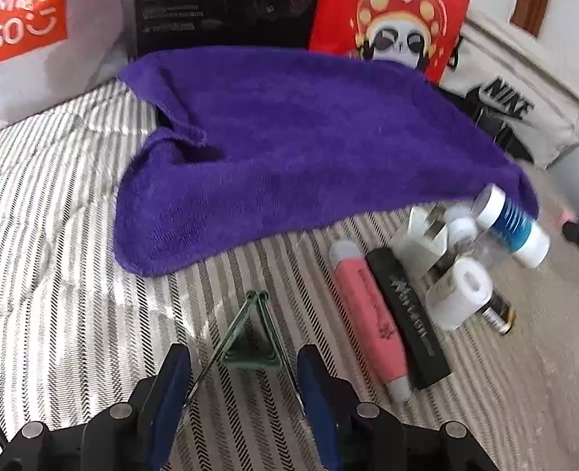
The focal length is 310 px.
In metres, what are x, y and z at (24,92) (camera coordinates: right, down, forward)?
(-0.238, -0.150, 0.185)

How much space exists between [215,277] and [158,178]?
55mm

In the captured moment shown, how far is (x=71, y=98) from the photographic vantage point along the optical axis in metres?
0.24

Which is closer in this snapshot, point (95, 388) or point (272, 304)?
point (95, 388)

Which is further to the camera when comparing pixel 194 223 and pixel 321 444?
pixel 194 223

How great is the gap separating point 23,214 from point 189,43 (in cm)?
25.6

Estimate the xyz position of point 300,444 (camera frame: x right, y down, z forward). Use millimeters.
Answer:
(7, 84, 103)

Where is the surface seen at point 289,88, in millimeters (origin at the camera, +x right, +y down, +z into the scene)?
(5, -152, 292)

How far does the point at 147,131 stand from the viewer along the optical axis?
0.21 m

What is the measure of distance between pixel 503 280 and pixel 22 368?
308mm

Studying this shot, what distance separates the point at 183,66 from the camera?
251 mm

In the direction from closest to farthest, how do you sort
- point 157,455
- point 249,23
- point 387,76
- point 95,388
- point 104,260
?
1. point 157,455
2. point 95,388
3. point 104,260
4. point 249,23
5. point 387,76

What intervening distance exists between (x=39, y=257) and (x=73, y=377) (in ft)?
0.25

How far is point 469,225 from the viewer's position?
187 mm

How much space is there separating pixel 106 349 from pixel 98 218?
0.268ft

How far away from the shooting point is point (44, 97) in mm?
206

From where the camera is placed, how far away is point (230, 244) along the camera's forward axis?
0.16m

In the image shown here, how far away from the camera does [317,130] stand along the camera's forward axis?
244mm

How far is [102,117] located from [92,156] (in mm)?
66

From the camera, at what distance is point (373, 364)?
128 millimetres

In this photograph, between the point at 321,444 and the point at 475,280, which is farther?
the point at 475,280

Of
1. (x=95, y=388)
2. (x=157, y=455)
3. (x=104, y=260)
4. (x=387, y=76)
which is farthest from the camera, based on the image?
(x=387, y=76)

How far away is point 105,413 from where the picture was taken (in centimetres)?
6.0
